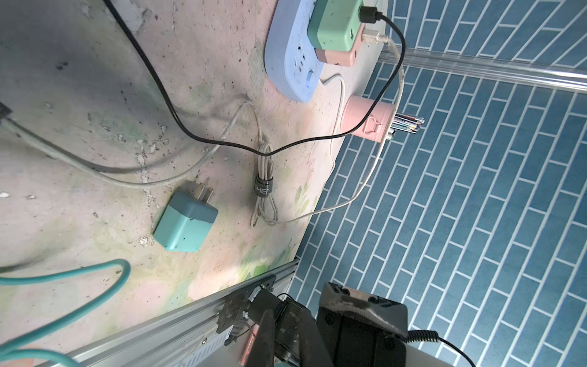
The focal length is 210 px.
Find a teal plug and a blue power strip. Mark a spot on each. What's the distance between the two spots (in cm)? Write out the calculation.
Teal plug: at (188, 218), depth ≈ 17.9 cm
Blue power strip: at (294, 66), depth ≈ 22.2 cm
Difference in the image plane ≈ 17.6 cm
Depth difference = 22.2 - 17.9 = 4.3 cm
Total distance = sqrt(difference in the image plane^2 + depth difference^2) = sqrt(17.6^2 + 4.3^2) = 18.1 cm
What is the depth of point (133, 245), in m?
0.174
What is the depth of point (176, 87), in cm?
15.5
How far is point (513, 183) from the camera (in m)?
0.535
